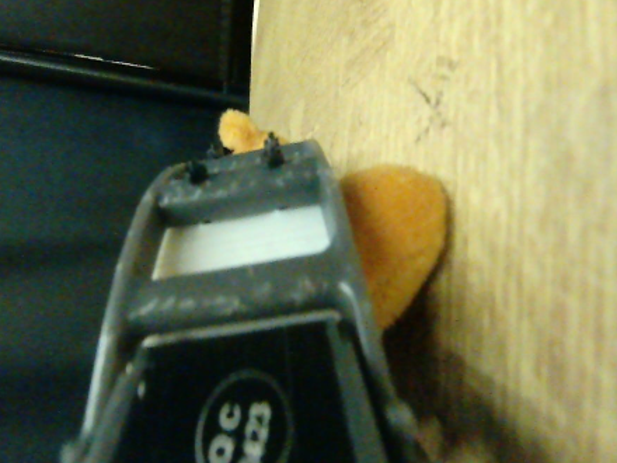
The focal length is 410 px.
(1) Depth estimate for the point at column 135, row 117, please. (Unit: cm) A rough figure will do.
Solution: 60 centimeters
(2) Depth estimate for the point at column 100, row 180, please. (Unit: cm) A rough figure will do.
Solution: 60 centimeters
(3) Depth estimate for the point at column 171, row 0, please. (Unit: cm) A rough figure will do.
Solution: 56 centimeters
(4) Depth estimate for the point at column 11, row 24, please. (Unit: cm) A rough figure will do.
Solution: 51 centimeters
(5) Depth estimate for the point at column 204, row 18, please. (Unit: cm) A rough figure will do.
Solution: 58 centimeters
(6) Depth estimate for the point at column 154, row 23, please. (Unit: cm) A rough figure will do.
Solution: 56 centimeters
